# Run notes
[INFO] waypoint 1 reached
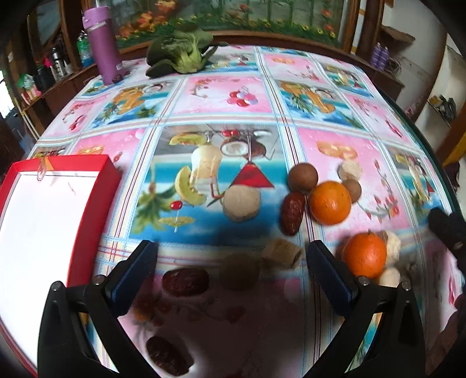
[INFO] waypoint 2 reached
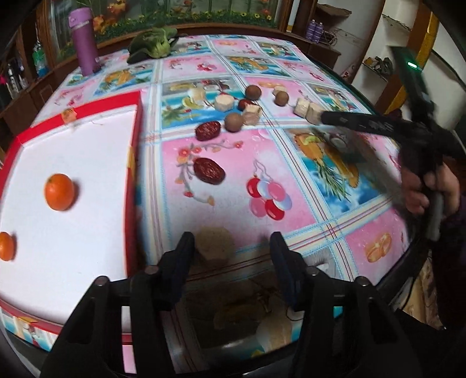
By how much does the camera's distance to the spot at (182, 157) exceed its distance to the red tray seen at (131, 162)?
1.5 inches
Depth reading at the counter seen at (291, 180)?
6.5 inches
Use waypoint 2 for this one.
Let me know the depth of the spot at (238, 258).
4.8 inches
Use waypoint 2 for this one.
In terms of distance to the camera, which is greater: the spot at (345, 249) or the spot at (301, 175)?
the spot at (301, 175)
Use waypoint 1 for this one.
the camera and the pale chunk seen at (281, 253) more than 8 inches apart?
no
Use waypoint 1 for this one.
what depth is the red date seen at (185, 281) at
3.3 inches
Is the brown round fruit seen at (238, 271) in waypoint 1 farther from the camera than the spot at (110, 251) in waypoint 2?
no
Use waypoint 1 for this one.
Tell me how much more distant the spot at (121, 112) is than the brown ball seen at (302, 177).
3.3 inches
